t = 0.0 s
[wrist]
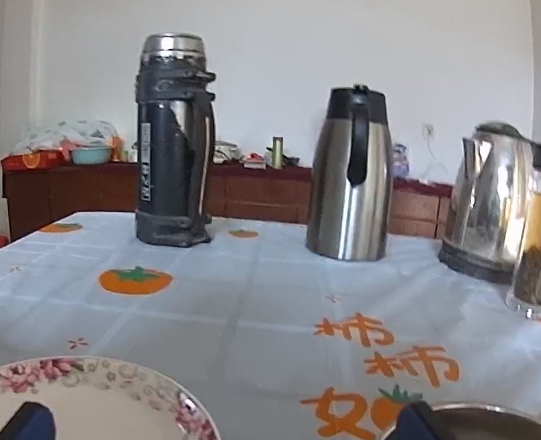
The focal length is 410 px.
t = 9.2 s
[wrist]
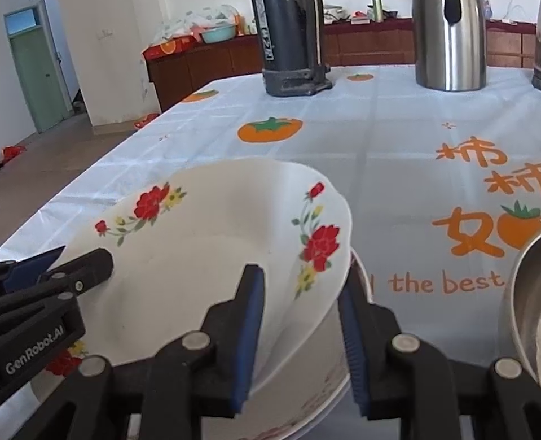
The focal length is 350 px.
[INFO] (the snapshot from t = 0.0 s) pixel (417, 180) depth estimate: 8.4ft.
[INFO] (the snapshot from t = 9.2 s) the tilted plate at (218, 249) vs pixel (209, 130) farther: Pixel (209, 130).
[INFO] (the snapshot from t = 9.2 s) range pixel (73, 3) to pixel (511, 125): 13.8ft.
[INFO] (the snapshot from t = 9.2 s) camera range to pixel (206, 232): 0.7ft.
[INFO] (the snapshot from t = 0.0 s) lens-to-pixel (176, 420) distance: 0.7ft.
